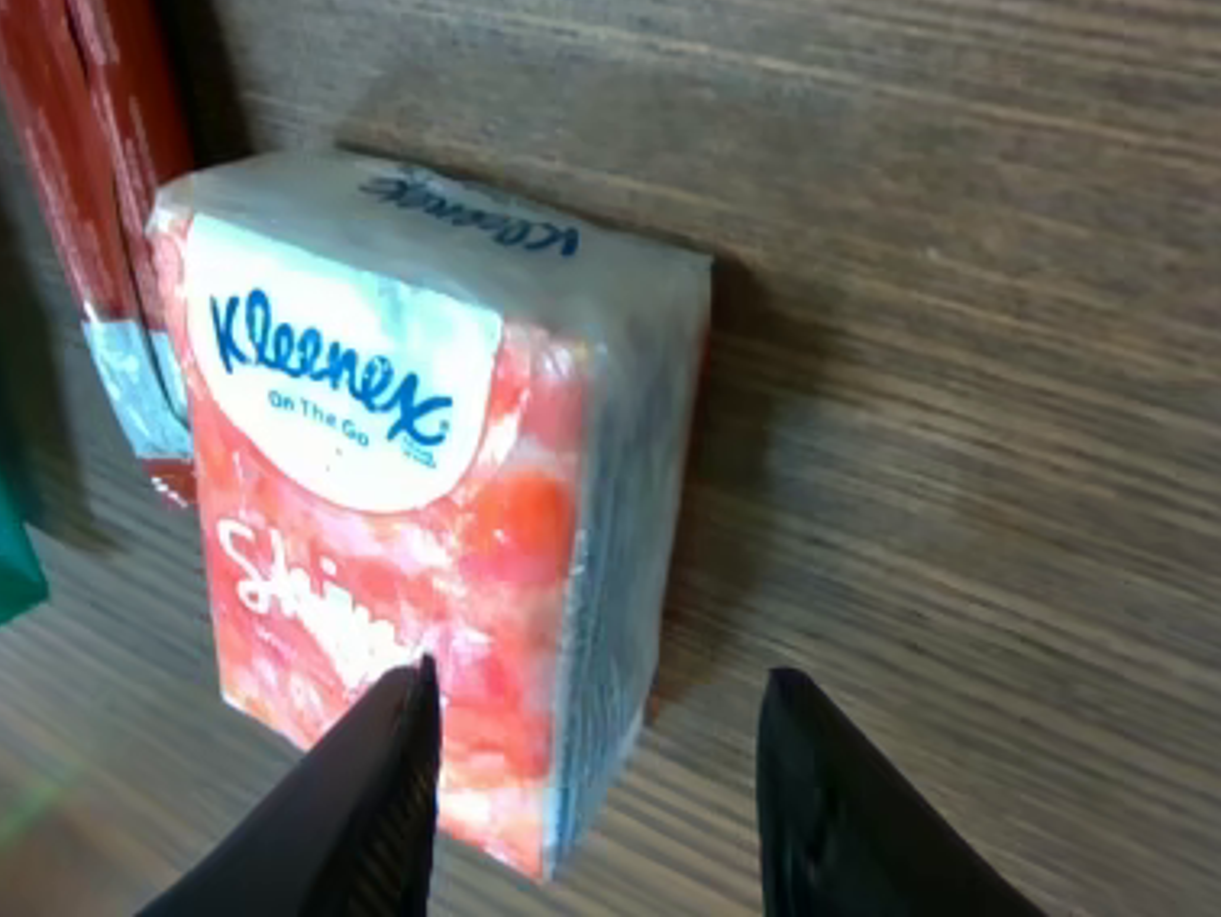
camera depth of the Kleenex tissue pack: 9.5 centimetres
